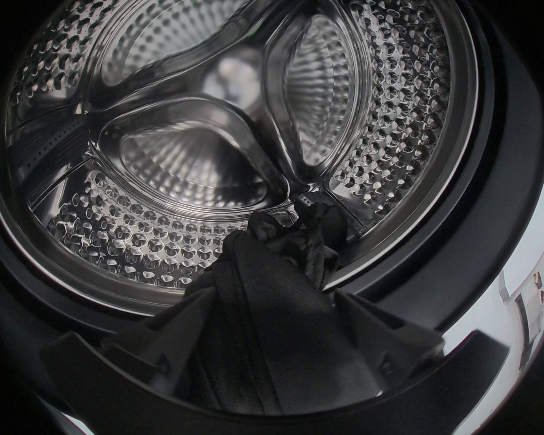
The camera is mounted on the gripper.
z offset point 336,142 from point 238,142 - 5.3 centimeters.
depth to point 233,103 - 18.1 centimeters.
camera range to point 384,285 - 8.8 centimeters.
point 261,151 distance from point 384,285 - 25.1 centimeters.
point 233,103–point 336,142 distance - 21.8 centimeters.
